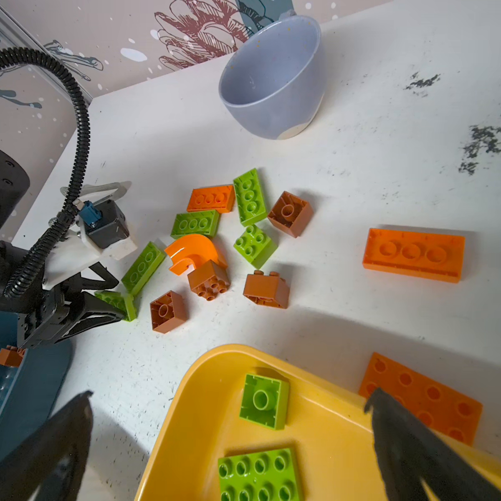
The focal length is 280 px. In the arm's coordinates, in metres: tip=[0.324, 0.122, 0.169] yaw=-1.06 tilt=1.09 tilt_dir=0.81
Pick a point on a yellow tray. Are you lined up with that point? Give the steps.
Yellow tray: at (327, 432)
Where the gripper would land if lowered straight down: (331, 417)
Offset right in the picture ≈ -0.005 m
Offset up in the picture ≈ -0.007 m
Picture right, in the arm's axes = (cos(yaw), sin(yaw)) = (cos(-1.06), sin(-1.06)) = (0.489, -0.872)
Picture up, in the arm's axes = (-sin(yaw), cos(yaw)) = (0.872, 0.489)
Move = offset right * picture right + offset up * picture up = -0.005 * (0.489, -0.872) + (-0.007) * (0.872, 0.489) = (-0.009, 0.001) m
Target = tip + move = (0.324, 0.122) + (-0.009, 0.001) = (0.315, 0.123) m
Distance to move = sqrt((-0.009)^2 + 0.001^2) = 0.009 m
Lined up (within 0.02 m)? 0.009 < 0.02, so yes
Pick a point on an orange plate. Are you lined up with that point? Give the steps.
Orange plate: at (405, 253)
Where the gripper would land if lowered straight down: (331, 417)
Offset right in the picture ≈ 0.077 m
Offset up in the picture ≈ 0.103 m
Picture right, in the arm's axes = (cos(yaw), sin(yaw)) = (cos(-1.06), sin(-1.06)) = (0.489, -0.872)
Picture up, in the arm's axes = (-sin(yaw), cos(yaw)) = (0.872, 0.489)
Move = offset right * picture right + offset up * picture up = 0.077 * (0.489, -0.872) + 0.103 * (0.872, 0.489) = (0.127, -0.017) m
Target = tip + move = (0.324, 0.122) + (0.127, -0.017) = (0.451, 0.105) m
Distance to move = sqrt(0.127^2 + (-0.017)^2) = 0.128 m
Lined up (within 0.02 m)? 0.128 >= 0.02, so no
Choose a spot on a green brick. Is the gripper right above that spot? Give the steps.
Green brick: at (260, 475)
Where the gripper would land if lowered straight down: (331, 417)
Offset right in the picture ≈ -0.056 m
Offset up in the picture ≈ -0.033 m
Picture right, in the arm's axes = (cos(yaw), sin(yaw)) = (cos(-1.06), sin(-1.06)) = (0.489, -0.872)
Picture up, in the arm's axes = (-sin(yaw), cos(yaw)) = (0.872, 0.489)
Move = offset right * picture right + offset up * picture up = -0.056 * (0.489, -0.872) + (-0.033) * (0.872, 0.489) = (-0.056, 0.033) m
Target = tip + move = (0.324, 0.122) + (-0.056, 0.033) = (0.268, 0.155) m
Distance to move = sqrt((-0.056)^2 + 0.033^2) = 0.065 m
Lined up (within 0.02 m)? 0.065 >= 0.02, so no
